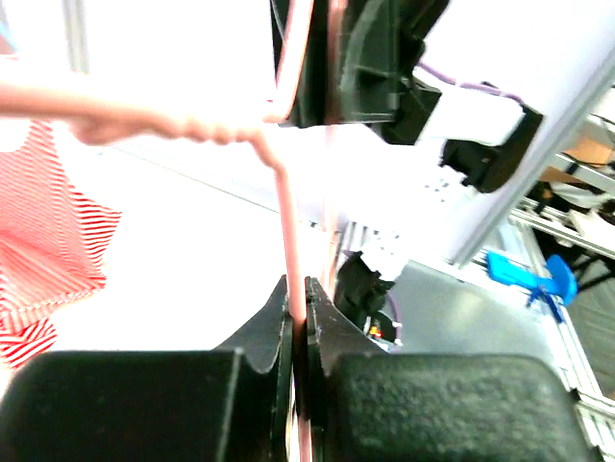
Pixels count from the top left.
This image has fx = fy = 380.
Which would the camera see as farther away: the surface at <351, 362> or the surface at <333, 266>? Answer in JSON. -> {"answer": "surface at <333, 266>"}
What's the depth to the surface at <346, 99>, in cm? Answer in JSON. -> {"answer_cm": 21.6}
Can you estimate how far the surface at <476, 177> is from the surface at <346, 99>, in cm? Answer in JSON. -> {"answer_cm": 36.4}
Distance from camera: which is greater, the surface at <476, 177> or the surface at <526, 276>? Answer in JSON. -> {"answer": "surface at <526, 276>"}
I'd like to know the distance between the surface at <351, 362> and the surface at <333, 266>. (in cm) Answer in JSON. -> {"answer_cm": 78.9}
